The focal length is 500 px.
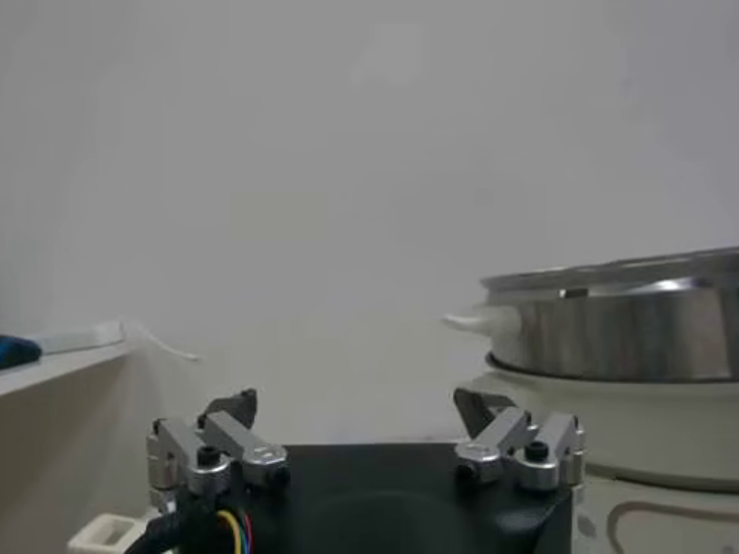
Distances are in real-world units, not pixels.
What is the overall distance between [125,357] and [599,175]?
30.29 inches

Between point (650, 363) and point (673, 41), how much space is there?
2.211 ft

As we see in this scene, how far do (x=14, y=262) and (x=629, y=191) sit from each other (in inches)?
37.60

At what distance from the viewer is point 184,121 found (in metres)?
0.754

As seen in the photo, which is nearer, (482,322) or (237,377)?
(482,322)

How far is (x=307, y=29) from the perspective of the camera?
76.2 centimetres

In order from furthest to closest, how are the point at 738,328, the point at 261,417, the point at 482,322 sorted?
the point at 261,417
the point at 482,322
the point at 738,328

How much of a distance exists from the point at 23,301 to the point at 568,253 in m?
0.845

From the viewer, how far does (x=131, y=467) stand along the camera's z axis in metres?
0.730

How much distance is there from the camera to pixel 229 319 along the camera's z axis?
0.740m

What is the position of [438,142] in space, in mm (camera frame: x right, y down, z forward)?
(103, -203, 757)

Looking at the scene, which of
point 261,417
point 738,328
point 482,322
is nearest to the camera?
point 738,328

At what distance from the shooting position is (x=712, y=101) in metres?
0.766

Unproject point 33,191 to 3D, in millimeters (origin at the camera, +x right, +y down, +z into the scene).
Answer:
(-537, -136, 747)

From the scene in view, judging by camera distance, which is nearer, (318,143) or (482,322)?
(482,322)

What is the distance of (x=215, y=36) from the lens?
0.760 meters

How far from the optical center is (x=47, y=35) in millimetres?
759

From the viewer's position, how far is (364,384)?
0.738 metres

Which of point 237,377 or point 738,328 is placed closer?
point 738,328

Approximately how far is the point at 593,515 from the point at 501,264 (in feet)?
1.469

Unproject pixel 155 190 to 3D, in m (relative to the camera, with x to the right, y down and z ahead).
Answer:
(-0.334, -0.135, 0.748)

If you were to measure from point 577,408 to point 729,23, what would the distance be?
2.419 feet

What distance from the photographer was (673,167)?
76.1 cm
